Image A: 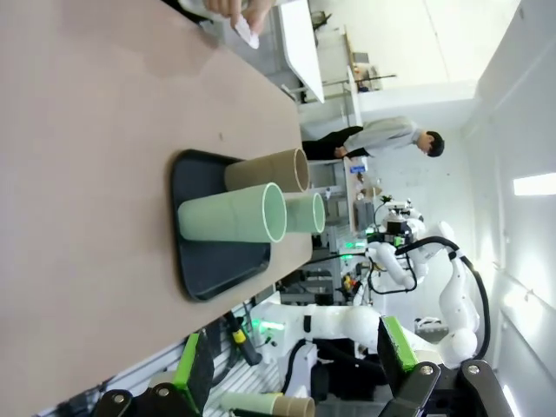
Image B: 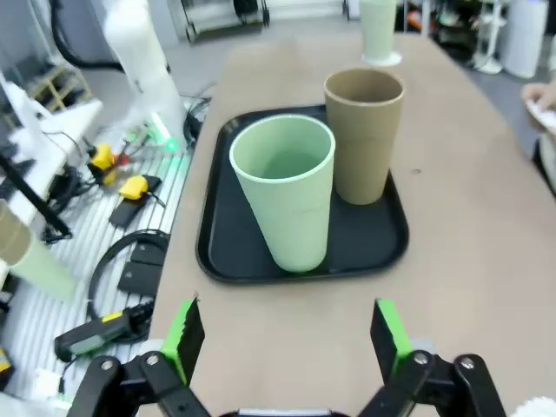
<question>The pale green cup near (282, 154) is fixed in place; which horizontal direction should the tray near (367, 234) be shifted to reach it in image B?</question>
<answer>left</answer>
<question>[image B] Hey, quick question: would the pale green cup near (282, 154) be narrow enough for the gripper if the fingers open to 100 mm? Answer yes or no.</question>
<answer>Yes</answer>
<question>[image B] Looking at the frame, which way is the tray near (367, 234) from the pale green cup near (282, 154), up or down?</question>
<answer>down</answer>
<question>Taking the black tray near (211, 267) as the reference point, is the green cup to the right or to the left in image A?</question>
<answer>right</answer>
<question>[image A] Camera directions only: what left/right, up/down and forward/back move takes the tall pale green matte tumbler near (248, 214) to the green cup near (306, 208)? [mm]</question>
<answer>right 99, up 12, forward 221</answer>
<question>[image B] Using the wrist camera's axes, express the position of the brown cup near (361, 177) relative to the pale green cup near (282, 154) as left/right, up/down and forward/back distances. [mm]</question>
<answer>right 93, down 15, forward 56</answer>
